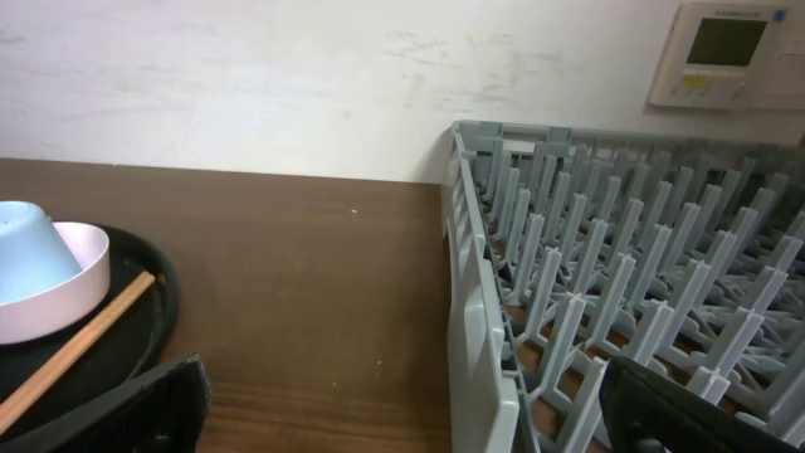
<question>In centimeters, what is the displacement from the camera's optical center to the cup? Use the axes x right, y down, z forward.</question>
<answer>(-26.7, 3.0, 30.2)</answer>
